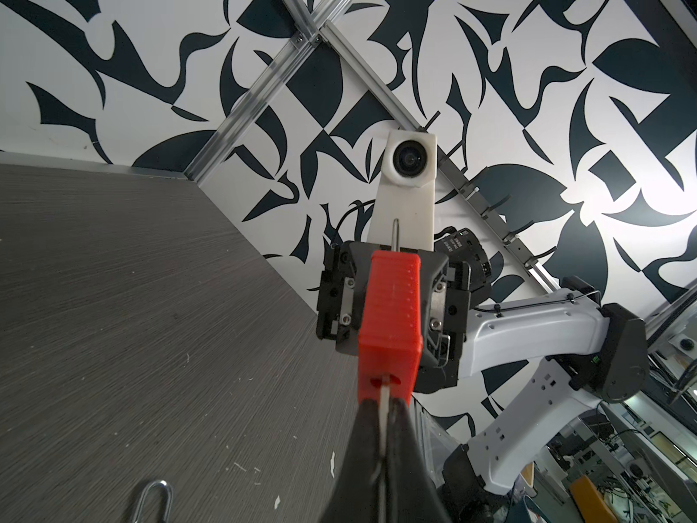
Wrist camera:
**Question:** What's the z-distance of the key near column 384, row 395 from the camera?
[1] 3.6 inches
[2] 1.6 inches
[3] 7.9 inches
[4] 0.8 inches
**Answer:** 1

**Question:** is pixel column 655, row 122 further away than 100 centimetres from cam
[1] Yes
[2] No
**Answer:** 2

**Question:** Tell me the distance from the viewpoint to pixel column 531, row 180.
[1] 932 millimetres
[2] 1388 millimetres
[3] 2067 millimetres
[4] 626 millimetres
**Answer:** 4

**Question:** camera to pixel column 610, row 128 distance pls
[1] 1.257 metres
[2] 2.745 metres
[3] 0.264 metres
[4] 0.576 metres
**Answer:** 4

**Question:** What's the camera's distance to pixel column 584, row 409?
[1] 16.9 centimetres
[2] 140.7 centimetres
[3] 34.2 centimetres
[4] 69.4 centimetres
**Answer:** 3

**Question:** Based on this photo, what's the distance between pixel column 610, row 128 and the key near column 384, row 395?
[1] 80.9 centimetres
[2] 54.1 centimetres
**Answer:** 1

